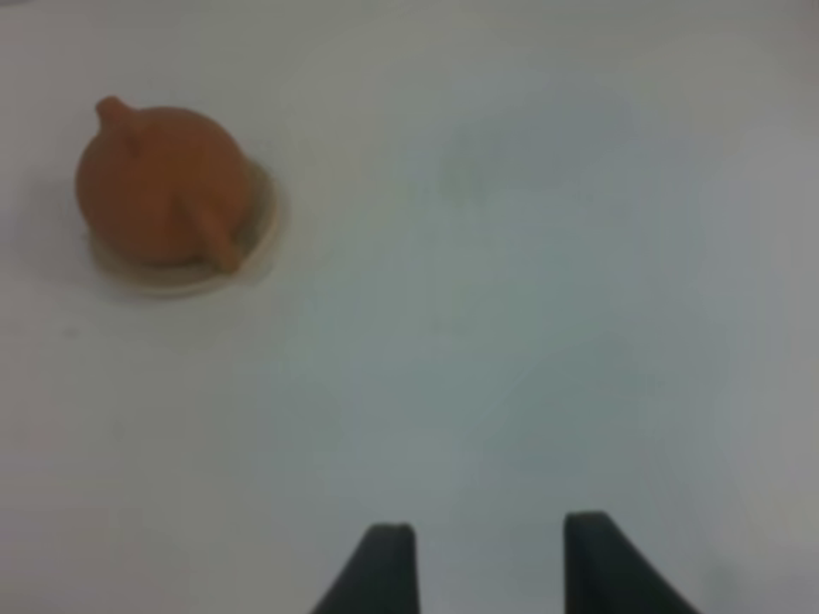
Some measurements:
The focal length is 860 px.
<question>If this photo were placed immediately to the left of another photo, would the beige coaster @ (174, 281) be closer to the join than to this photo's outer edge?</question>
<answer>no</answer>
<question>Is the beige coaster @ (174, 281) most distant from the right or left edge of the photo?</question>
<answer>right</answer>
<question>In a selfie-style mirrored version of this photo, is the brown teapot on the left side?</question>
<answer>no</answer>
